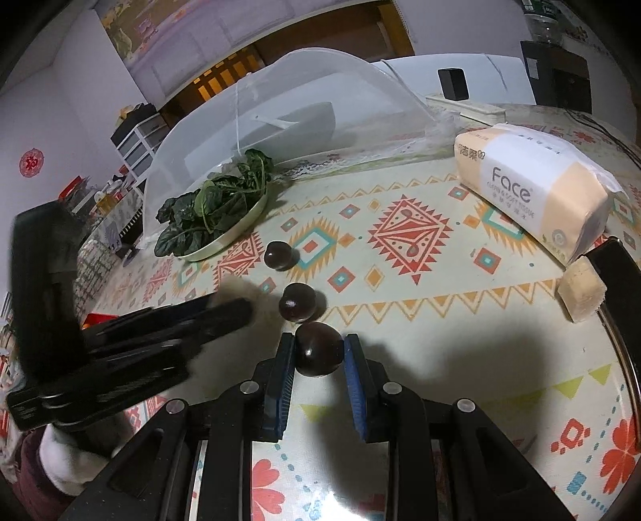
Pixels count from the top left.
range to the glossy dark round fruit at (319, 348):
11.5 cm
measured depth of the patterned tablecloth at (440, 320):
13.5 cm
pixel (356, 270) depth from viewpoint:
18.8 cm
